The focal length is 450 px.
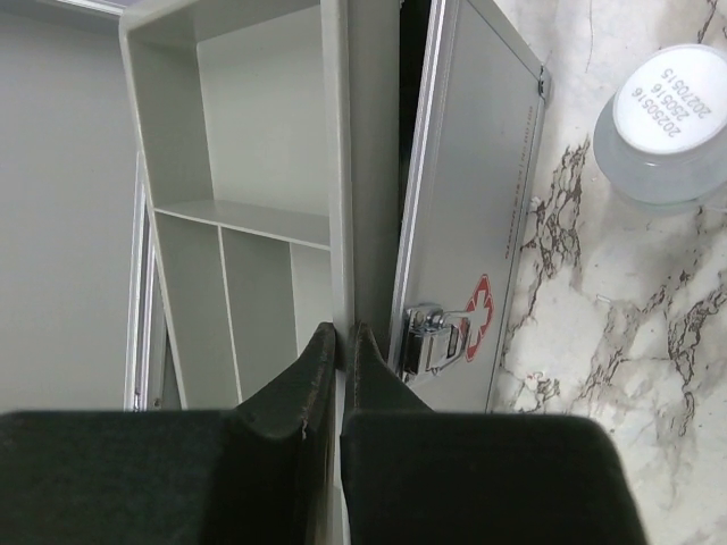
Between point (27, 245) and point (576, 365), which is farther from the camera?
point (27, 245)

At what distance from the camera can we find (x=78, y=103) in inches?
9.57

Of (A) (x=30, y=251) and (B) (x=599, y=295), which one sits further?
(A) (x=30, y=251)

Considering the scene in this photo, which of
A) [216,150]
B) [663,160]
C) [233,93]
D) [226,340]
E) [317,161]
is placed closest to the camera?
[663,160]

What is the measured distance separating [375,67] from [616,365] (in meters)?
0.179

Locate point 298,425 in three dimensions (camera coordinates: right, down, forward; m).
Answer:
(-0.011, 0.023, 0.069)

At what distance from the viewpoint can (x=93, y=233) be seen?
0.257 meters

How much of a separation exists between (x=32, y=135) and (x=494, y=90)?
0.242 metres

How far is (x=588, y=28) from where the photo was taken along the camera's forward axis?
21.6cm

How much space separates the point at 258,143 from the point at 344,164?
101 mm

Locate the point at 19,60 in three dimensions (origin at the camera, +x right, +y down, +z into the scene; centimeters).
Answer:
(-18.2, -11.4, 23.2)

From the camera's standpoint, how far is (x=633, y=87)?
0.400 ft

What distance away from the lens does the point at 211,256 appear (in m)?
0.248

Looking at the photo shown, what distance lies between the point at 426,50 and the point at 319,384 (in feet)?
0.348

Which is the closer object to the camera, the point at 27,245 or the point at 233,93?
the point at 233,93

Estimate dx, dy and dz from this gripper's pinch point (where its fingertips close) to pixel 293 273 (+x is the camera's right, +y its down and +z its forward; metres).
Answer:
(-0.032, -0.021, 0.086)

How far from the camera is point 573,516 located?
2.9cm

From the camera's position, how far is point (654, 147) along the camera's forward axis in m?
0.120

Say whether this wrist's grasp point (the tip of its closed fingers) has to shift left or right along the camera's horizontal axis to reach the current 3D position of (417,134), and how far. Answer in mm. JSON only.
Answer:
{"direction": "right", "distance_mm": 22}

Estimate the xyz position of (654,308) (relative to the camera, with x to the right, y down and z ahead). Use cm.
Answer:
(13.4, 1.4, 20.6)

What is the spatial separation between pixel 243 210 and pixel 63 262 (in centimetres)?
12.5

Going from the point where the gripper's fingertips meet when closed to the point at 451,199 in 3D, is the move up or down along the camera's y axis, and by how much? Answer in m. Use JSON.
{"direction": "up", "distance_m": 0.047}

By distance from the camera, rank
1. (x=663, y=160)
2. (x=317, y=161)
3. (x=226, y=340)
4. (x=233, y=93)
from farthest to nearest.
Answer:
1. (x=226, y=340)
2. (x=233, y=93)
3. (x=317, y=161)
4. (x=663, y=160)

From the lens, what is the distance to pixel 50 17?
22.1 cm

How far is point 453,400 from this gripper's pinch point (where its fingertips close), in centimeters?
7.7

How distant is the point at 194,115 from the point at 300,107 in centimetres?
7.5

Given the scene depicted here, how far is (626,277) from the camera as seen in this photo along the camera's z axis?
0.695ft
